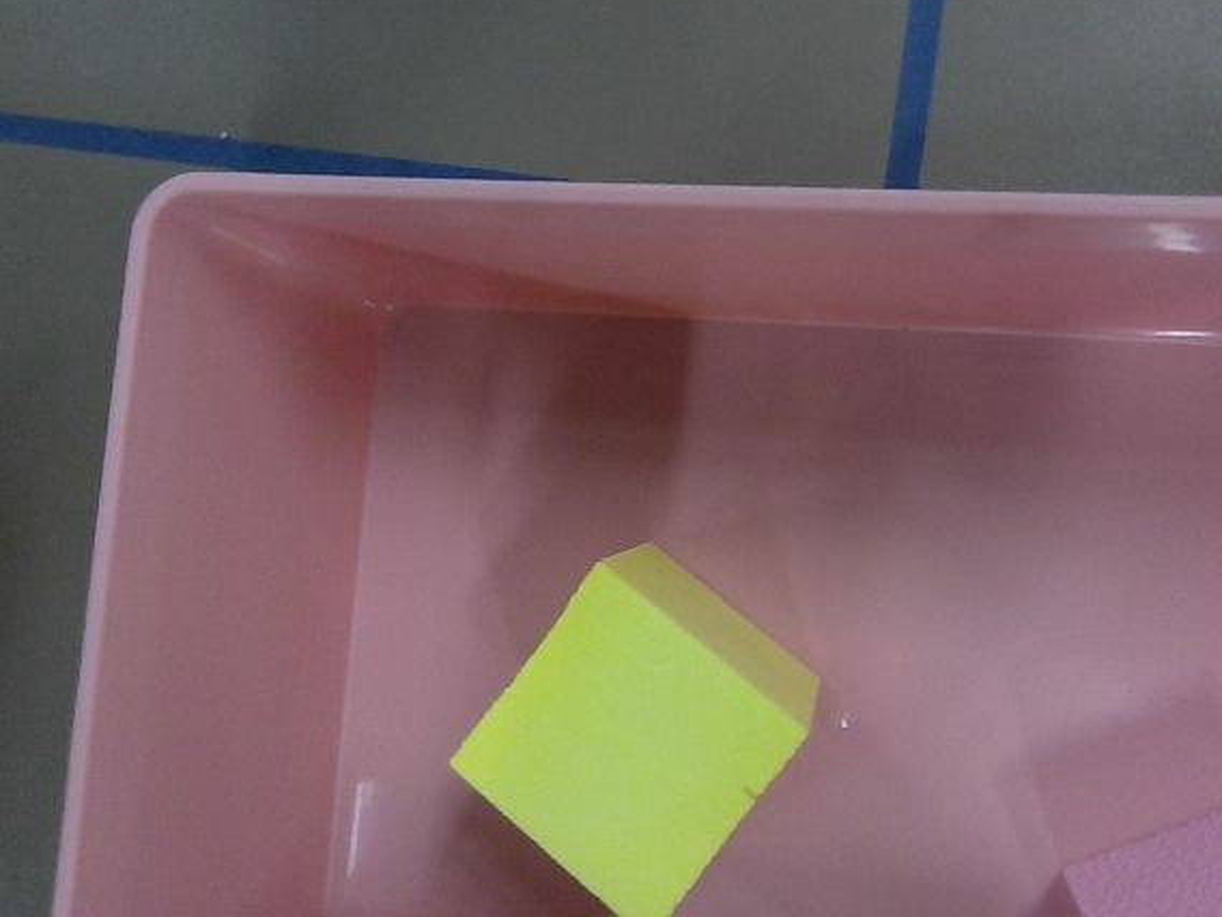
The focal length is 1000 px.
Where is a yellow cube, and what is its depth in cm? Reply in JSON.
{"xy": [635, 756], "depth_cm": 22.4}
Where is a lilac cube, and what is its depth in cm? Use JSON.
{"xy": [1216, 864], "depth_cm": 23.6}
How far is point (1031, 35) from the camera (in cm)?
28.4
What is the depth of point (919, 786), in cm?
27.2
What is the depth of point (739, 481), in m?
0.286
